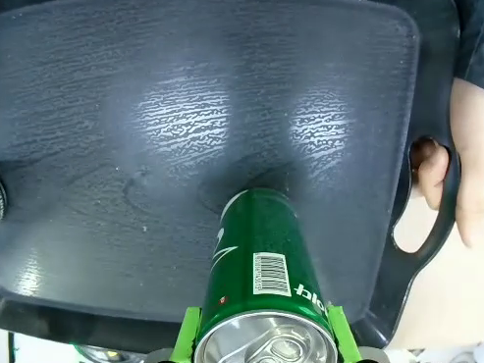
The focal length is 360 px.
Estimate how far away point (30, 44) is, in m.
0.20
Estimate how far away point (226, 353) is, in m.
0.11
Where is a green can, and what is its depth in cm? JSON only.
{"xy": [258, 264], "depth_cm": 13.0}
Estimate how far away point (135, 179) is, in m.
0.25
